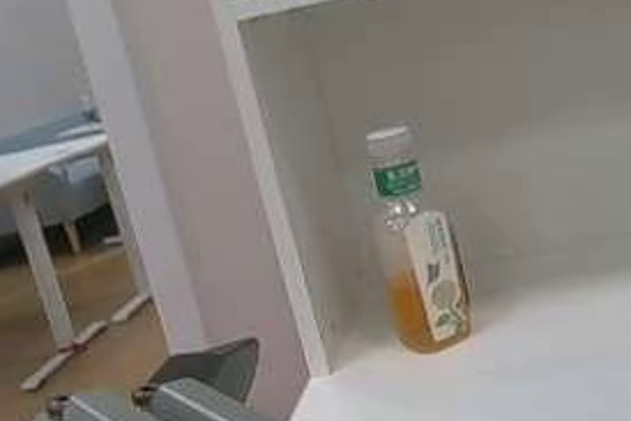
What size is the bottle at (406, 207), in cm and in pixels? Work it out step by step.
True span ≈ 19.9 cm
Edges: (387, 130), (442, 348)
Apparent span = √((442 - 387)² + (348 - 130)²) = 225 px
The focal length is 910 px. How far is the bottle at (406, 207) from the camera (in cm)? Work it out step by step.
Distance from the camera = focal length × true span / apparent span = 910 × 19.9 / 225 = 80.5 cm
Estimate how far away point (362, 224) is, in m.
1.007
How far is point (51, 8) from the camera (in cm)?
559.4
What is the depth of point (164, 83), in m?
1.012
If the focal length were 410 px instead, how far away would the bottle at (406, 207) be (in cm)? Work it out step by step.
Distance from the camera = focal length × true span / apparent span = 410 × 19.9 / 225 = 36.3 cm
